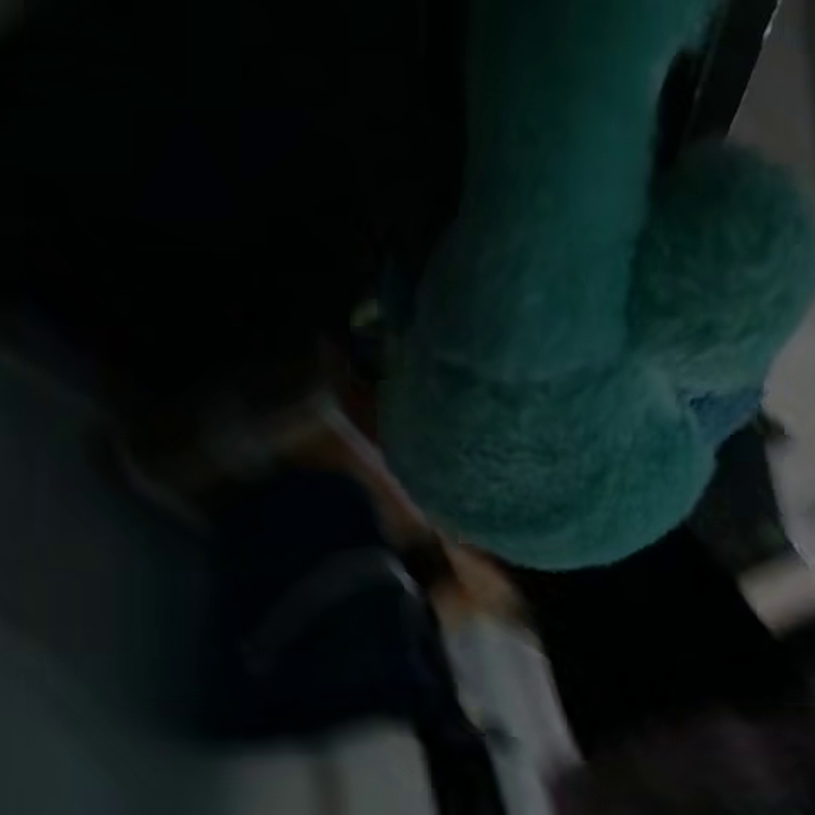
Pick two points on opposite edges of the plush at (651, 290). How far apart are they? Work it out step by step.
Actual size ~ 3.9 cm
Edges: (441, 243), (797, 323)
Size in the image = sqrt((797 - 441)**2 + (323 - 243)**2) = 365 px
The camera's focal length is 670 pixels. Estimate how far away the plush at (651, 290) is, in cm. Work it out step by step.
Depth = focal length * actual size / size in the image = 670 * 3.9 / 365 = 7.2 cm
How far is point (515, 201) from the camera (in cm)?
6.5
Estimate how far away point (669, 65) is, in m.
0.065
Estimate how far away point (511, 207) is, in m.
0.065
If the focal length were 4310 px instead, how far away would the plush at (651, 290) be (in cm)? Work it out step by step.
Depth = focal length * actual size / size in the image = 4310 * 3.9 / 365 = 46.1 cm
